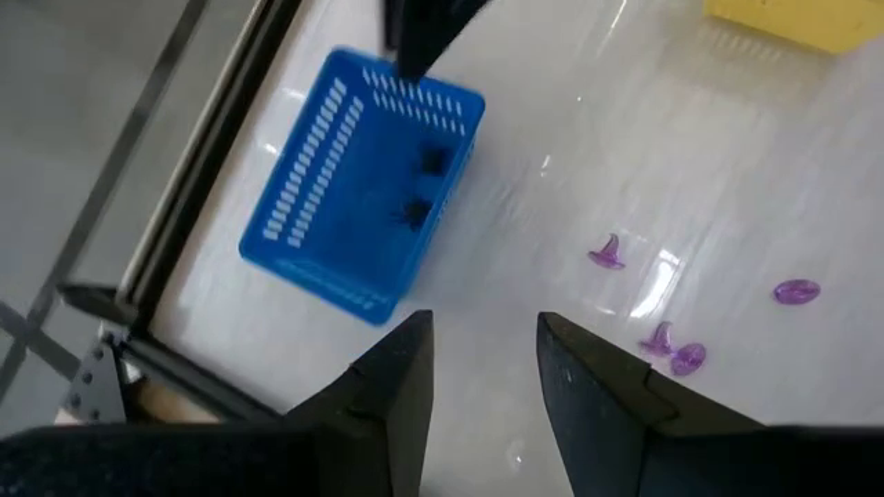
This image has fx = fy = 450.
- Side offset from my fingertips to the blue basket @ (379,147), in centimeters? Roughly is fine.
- Left: 6 cm.
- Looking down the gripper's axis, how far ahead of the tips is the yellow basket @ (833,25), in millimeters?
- 188 mm.
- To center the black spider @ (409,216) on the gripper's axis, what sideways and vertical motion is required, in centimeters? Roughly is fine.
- Left: 4 cm; down: 3 cm.
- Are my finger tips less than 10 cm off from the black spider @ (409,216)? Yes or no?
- No.
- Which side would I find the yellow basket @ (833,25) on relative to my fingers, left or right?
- Right.
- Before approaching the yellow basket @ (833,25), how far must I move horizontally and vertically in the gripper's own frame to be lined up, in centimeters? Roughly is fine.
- Right: 21 cm; up: 9 cm.
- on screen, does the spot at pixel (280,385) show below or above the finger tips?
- Below.
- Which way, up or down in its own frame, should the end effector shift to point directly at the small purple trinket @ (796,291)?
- Down.
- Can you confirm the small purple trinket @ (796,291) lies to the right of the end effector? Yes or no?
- Yes.
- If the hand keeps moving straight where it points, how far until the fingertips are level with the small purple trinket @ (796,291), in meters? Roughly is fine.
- 0.15 m.
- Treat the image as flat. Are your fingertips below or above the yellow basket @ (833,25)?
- Below.
